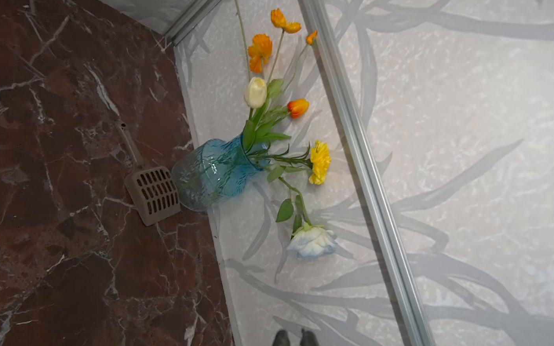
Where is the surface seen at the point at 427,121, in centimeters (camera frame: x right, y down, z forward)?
(24.6, -7.8, 42.0)

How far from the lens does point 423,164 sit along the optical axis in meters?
0.420

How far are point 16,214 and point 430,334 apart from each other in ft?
1.998

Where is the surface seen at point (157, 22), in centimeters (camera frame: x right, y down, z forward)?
(-30.6, -36.1, 73.1)

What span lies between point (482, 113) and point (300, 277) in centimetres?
41.4

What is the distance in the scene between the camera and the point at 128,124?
55.9 cm

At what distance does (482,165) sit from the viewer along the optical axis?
1.229ft

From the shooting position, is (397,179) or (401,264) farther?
(397,179)

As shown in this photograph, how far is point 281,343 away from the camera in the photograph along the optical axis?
84 mm

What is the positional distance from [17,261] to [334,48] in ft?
1.816

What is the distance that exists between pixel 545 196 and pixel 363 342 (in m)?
0.352

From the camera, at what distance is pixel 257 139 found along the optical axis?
54.1cm

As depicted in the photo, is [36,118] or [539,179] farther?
[36,118]

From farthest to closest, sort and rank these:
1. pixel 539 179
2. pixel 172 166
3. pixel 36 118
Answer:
pixel 172 166, pixel 36 118, pixel 539 179

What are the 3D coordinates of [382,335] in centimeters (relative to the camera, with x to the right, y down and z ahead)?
(18.7, 26.8, 43.9)

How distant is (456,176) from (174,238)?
1.715 feet

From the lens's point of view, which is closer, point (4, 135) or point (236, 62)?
point (4, 135)

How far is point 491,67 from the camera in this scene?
376 mm

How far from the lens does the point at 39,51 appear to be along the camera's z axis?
480mm

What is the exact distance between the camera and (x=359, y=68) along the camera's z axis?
489 millimetres

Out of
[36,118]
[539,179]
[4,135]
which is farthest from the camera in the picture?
[36,118]

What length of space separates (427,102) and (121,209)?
1.808 ft

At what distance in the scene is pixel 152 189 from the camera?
1.728ft
